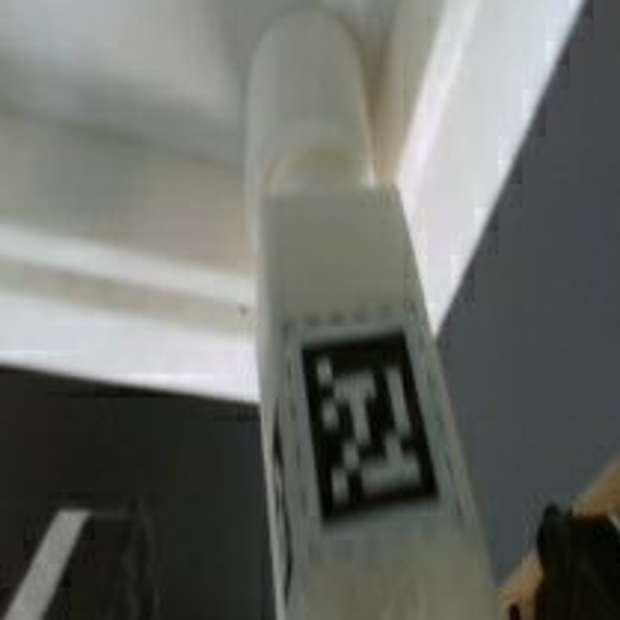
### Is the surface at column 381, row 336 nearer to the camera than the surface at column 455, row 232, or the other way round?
surface at column 381, row 336

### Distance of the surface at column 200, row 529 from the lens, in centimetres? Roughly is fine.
26

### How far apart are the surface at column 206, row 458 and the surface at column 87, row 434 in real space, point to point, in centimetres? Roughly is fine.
5

